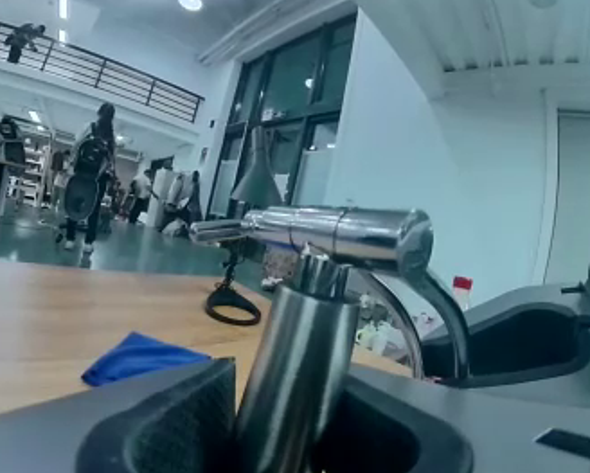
[request] Compute the depth of the short horizontal chrome cylinder at pixel column 337, row 231 in camera coordinates. No need to be exact.
[reply] 8 cm
[request] How long would a straight line from point column 328, row 99 to the short horizontal chrome cylinder at pixel column 337, row 231 be? No need to be exact.
[reply] 426 cm
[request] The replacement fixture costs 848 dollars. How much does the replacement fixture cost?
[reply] 848 dollars
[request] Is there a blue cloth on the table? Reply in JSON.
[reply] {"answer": "yes"}
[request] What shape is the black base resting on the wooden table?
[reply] It is a rounded ring.
[request] Where along the depth axis is point column 265, row 105, counting from the camera? No need to be exact.
[reply] 470 cm
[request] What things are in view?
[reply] In view are a chrome metal fixture, a wooden table, a blue cloth, a dark lamp-like object, people, windows and a balcony railing.
